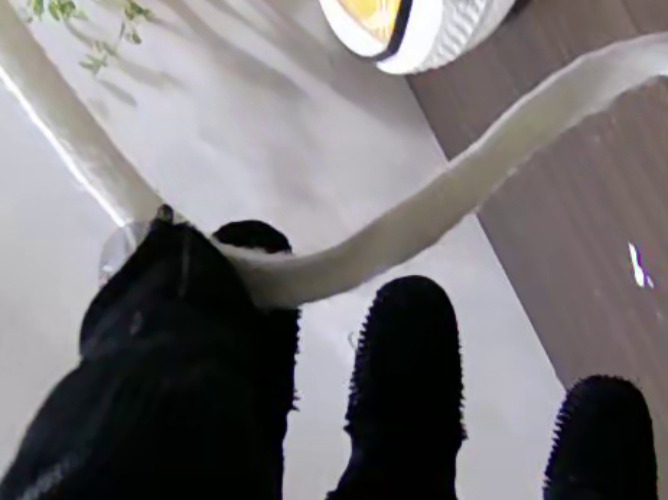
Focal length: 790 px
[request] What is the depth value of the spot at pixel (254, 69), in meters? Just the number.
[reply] 0.504
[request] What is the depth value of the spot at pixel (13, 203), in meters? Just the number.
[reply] 0.520
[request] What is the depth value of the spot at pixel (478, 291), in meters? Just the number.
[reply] 0.482
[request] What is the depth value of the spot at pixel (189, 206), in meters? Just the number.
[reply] 0.507
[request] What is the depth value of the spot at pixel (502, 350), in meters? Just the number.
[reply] 0.479
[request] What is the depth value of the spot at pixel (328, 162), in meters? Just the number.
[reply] 0.495
